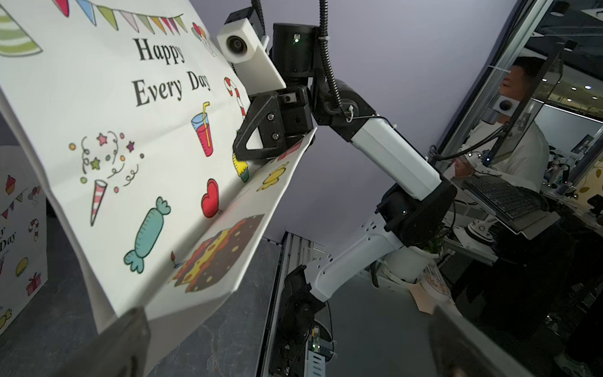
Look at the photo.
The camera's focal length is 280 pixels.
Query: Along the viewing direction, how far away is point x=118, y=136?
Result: 143 mm
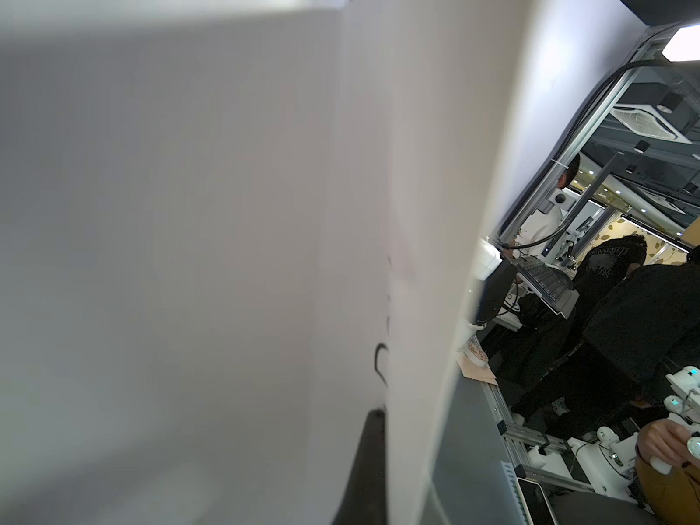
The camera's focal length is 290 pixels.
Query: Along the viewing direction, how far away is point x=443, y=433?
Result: 718 mm
